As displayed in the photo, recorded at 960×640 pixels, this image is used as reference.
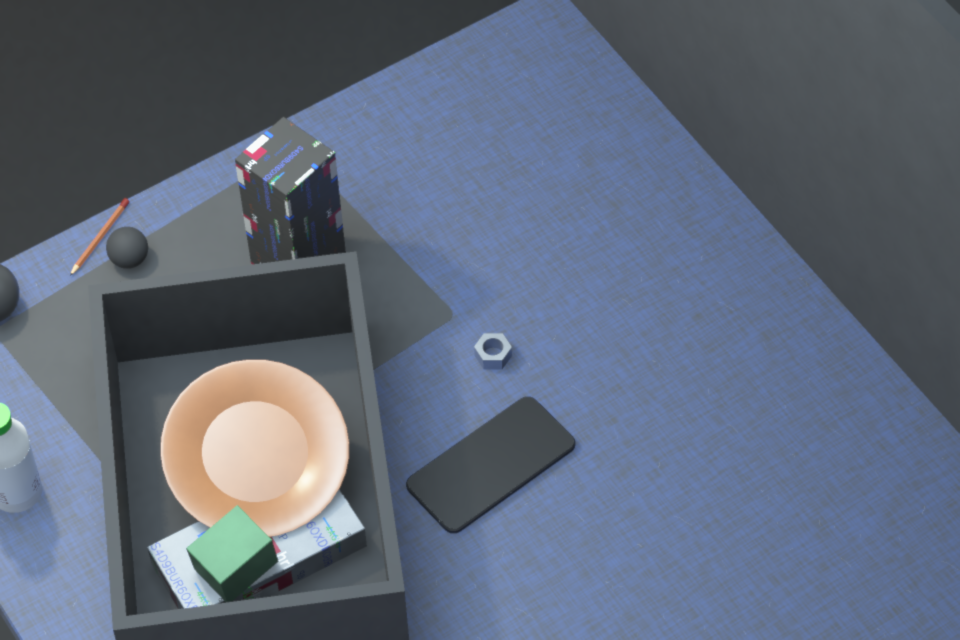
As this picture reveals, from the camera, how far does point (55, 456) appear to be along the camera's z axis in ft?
8.854

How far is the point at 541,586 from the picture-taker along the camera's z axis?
260.3cm

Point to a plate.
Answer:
(255, 445)

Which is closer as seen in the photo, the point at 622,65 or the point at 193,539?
the point at 193,539

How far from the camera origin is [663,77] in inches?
114.18

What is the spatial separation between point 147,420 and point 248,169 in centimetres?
27.0

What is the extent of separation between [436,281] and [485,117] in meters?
0.219

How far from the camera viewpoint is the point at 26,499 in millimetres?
2651

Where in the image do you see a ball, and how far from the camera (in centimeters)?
[127,247], 279.4 centimeters

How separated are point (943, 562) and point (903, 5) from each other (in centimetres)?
55.0

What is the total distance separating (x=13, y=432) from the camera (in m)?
2.583

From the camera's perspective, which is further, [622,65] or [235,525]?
[622,65]

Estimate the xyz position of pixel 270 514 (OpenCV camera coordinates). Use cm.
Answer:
(-19.7, 18.3, 260.3)

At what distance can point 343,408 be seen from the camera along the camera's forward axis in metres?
2.719

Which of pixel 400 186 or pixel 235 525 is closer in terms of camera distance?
pixel 235 525

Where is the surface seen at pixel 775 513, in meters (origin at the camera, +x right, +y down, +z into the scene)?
(0.282, 0.184, 2.642)

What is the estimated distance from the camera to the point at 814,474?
2.666 metres

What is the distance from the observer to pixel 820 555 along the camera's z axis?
2.615m

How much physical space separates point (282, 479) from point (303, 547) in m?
0.073
